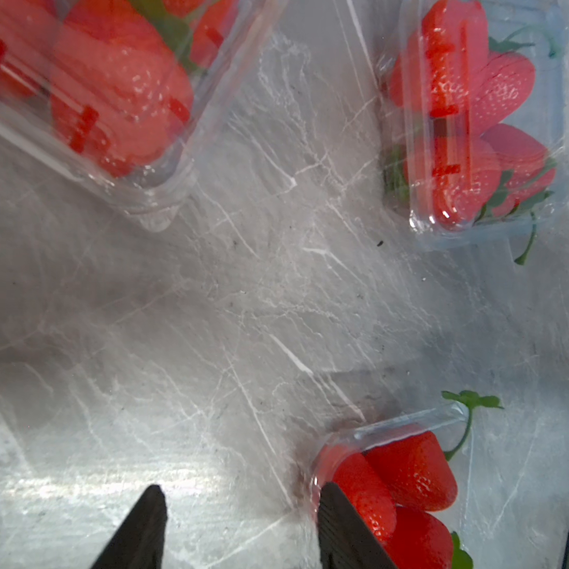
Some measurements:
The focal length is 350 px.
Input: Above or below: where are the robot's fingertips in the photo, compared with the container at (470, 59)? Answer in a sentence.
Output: In the photo, the robot's fingertips are below the container at (470, 59).
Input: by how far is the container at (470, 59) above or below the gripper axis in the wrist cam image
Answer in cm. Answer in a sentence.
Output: In the eye-in-hand camera, the up/down gap between the gripper's aim and the container at (470, 59) is 10.9 cm up.
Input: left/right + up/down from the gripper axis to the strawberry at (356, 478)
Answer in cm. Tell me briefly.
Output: You'd move 5.4 cm to the right and 5.8 cm down.
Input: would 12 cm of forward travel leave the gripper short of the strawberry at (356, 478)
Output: No.
